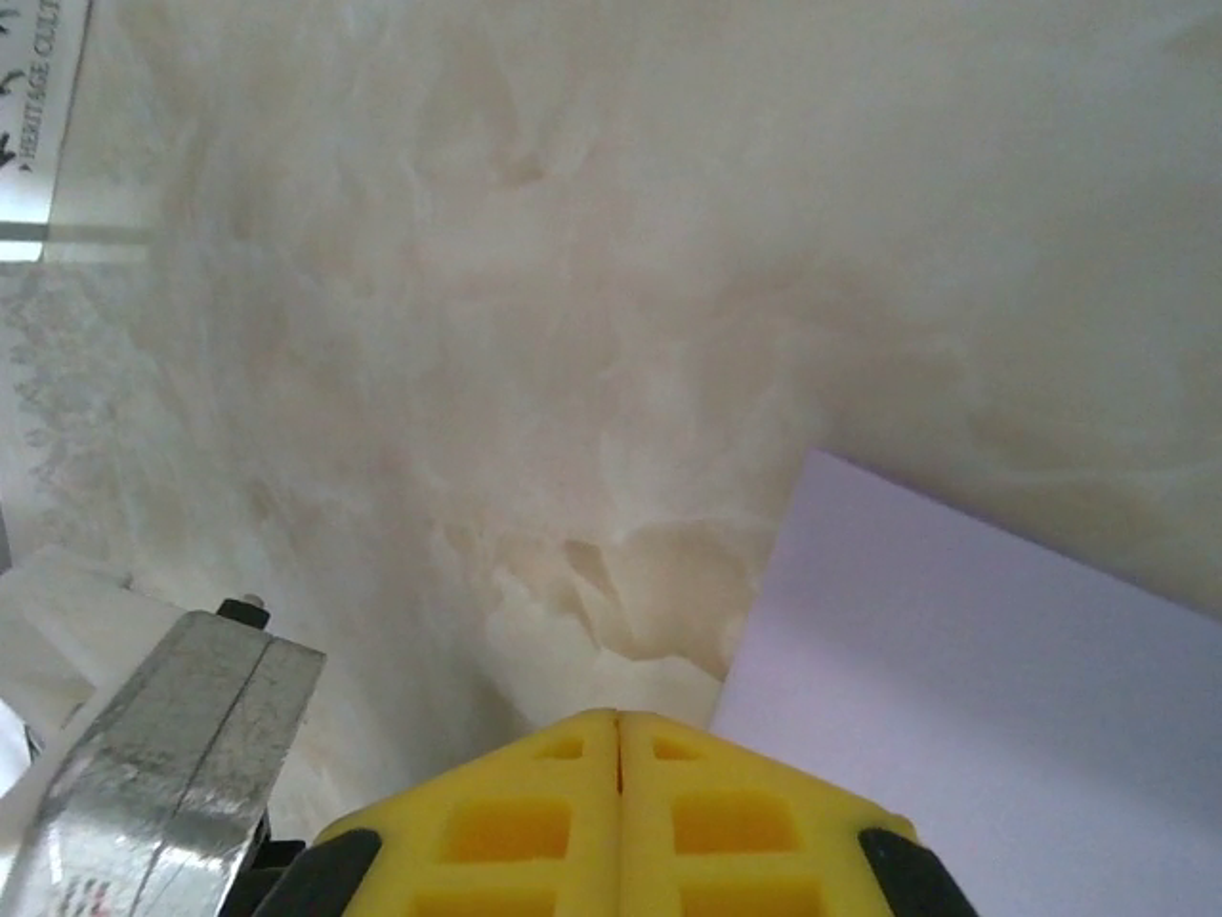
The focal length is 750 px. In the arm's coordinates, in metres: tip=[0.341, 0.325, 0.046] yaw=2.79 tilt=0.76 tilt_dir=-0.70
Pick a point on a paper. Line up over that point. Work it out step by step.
Paper: at (993, 669)
Going straight down, the gripper lands at: (754, 659)
Offset right in the image ≈ 0.034 m
Offset up in the image ≈ 0.009 m
Image right, in the arm's axes = (cos(yaw), sin(yaw)) = (cos(2.79), sin(2.79)) = (-0.939, 0.344)
Image up, in the arm's axes = (-sin(yaw), cos(yaw)) = (-0.344, -0.939)
Move = offset right · image right + offset up · image up = 0.034 · (-0.939, 0.344) + 0.009 · (-0.344, -0.939) = (-0.035, 0.003) m
Target = tip + move = (0.341, 0.325) + (-0.035, 0.003) = (0.306, 0.328) m
Length of the move = √((-0.035)² + 0.003²) = 0.035 m
Lined up before moving (within 0.02 m)? 0.035 ≥ 0.02, so no
